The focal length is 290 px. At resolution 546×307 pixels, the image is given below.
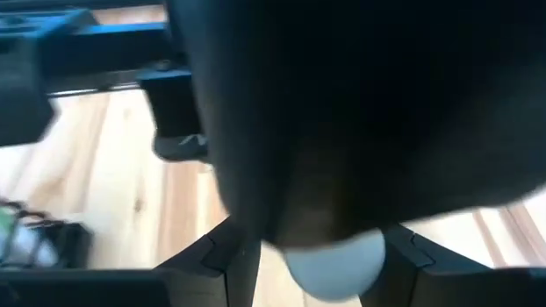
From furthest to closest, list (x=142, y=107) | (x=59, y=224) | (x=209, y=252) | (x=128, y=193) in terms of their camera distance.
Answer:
1. (x=142, y=107)
2. (x=128, y=193)
3. (x=59, y=224)
4. (x=209, y=252)

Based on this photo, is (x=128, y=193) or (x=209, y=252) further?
(x=128, y=193)

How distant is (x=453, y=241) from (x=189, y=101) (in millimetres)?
267

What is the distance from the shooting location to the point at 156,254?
0.25 m

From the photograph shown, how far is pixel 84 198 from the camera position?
278 millimetres

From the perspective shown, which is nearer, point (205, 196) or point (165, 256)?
point (165, 256)

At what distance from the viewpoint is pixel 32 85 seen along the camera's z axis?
58mm

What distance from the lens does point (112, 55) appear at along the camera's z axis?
78 mm

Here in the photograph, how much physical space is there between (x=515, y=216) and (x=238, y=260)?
304mm

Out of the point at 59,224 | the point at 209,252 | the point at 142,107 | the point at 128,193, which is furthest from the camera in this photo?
the point at 142,107

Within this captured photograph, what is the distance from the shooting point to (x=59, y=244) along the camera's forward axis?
0.23 meters

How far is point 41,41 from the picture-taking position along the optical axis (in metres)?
0.06

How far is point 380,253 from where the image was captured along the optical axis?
7.2 centimetres

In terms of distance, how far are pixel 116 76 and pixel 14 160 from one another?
0.32 m

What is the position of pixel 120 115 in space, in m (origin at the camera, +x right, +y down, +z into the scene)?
(-0.174, -0.044, 0.327)

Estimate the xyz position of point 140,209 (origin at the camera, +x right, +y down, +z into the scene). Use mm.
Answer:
(-125, 53, 270)

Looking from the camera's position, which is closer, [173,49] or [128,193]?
[173,49]

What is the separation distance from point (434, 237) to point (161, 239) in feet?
0.81

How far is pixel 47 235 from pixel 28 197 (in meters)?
0.07

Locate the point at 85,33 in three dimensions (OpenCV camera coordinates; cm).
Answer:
(-4.9, -3.1, 7.5)

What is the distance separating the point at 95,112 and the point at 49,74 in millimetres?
307

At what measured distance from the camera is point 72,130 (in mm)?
318

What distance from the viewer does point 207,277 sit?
1.85 inches
